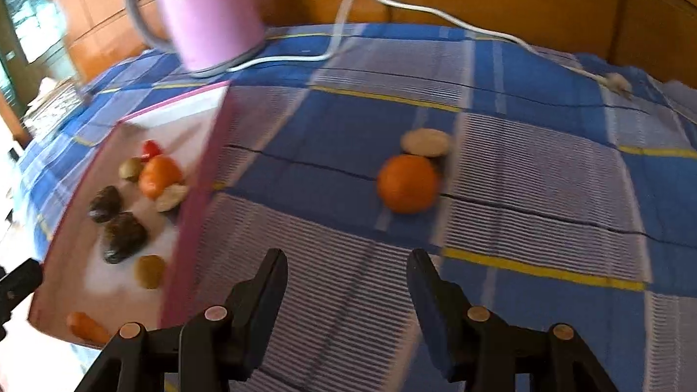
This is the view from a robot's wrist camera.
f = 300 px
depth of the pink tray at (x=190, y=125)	32.6 cm
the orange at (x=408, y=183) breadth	4.2 cm
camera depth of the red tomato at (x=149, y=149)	27.5 cm
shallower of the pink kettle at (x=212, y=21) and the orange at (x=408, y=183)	the orange
